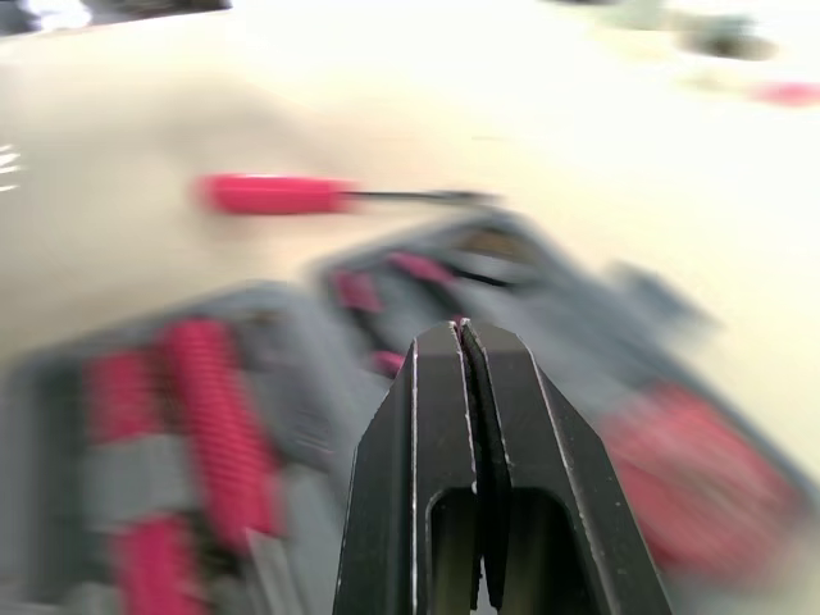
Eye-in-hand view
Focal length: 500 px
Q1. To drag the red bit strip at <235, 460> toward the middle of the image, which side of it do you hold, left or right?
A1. right

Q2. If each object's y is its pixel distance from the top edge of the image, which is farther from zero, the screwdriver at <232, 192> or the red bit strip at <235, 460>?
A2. the red bit strip

